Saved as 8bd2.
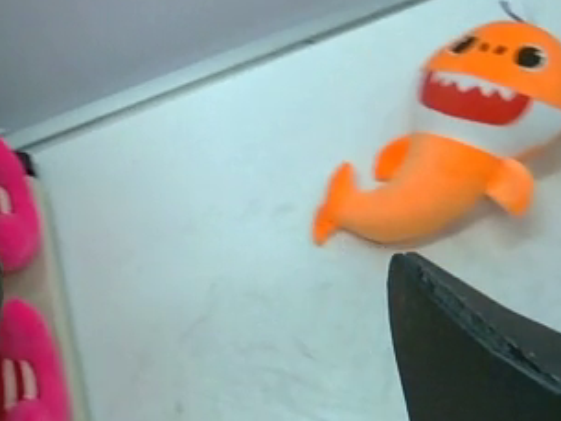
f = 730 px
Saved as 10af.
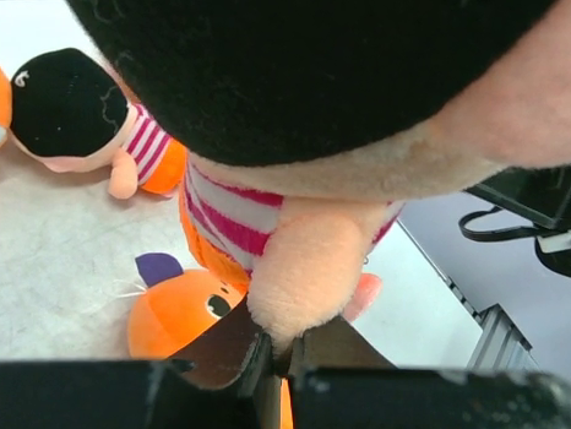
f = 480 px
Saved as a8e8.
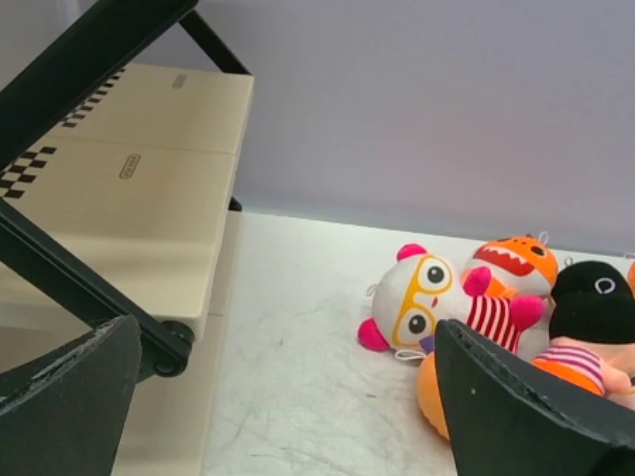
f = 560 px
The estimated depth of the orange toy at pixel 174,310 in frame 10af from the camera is 14.6 inches.
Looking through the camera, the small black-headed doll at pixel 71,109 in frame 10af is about 16.6 inches away.
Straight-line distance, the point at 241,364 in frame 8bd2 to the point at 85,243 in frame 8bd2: 7.0 inches.
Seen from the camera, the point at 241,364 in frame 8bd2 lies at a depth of 21.6 inches.
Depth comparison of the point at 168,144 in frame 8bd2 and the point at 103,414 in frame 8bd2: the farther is the point at 168,144 in frame 8bd2.
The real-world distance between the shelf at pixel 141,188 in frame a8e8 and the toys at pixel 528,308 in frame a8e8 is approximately 17.6 inches.
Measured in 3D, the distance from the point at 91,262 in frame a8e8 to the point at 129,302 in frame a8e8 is 3.1 inches.
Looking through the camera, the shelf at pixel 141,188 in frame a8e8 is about 17.8 inches away.
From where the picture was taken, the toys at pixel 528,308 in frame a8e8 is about 25.2 inches away.
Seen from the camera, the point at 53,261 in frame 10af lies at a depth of 16.8 inches.
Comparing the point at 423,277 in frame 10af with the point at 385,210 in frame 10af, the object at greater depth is the point at 423,277 in frame 10af.
